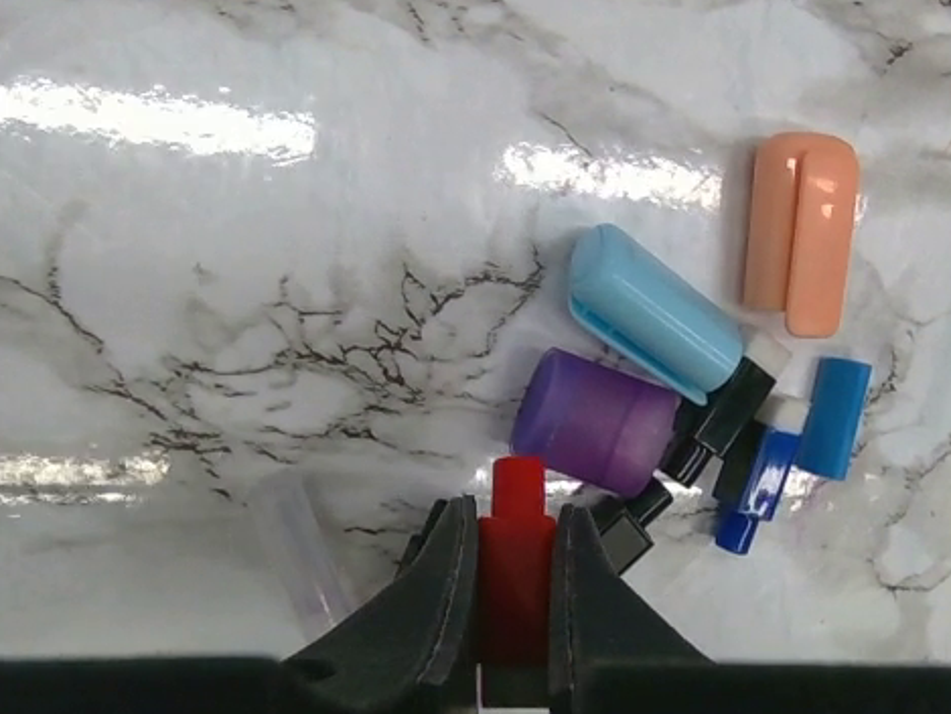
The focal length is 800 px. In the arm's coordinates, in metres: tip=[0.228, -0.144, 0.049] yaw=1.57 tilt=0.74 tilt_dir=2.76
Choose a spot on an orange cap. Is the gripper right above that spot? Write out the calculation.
Orange cap: pixel (806, 171)
Spot straight below the gripper: (482, 478)
Gap right in the picture ~ 0.069 m
Gap up in the picture ~ 0.068 m
Picture right, in the arm's axes = (cos(yaw), sin(yaw)) = (cos(1.57), sin(1.57)) = (0.001, 1.000)
Picture up, in the arm's axes = (-sin(yaw), cos(yaw)) = (-1.000, 0.001)
Move = gap right * picture right + gap up * picture up = 0.069 * (0.001, 1.000) + 0.068 * (-1.000, 0.001) = (-0.068, 0.069) m
New position = tip + move = (0.228, -0.144) + (-0.068, 0.069) = (0.160, -0.075) m
Length of the move = sqrt((-0.068)**2 + 0.069**2) = 0.097 m
Lined up (within 0.02 m)? 0.097 >= 0.02, so no
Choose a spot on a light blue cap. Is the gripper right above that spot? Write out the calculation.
Light blue cap: pixel (625, 295)
Spot straight below the gripper: (482, 478)
Gap right in the picture ~ 0.026 m
Gap up in the picture ~ 0.042 m
Picture right, in the arm's axes = (cos(yaw), sin(yaw)) = (cos(1.57), sin(1.57)) = (0.001, 1.000)
Picture up, in the arm's axes = (-sin(yaw), cos(yaw)) = (-1.000, 0.001)
Move = gap right * picture right + gap up * picture up = 0.026 * (0.001, 1.000) + 0.042 * (-1.000, 0.001) = (-0.042, 0.026) m
New position = tip + move = (0.228, -0.144) + (-0.042, 0.026) = (0.186, -0.118) m
Length of the move = sqrt((-0.042)**2 + 0.026**2) = 0.049 m
Lined up (within 0.02 m)? 0.049 >= 0.02, so no
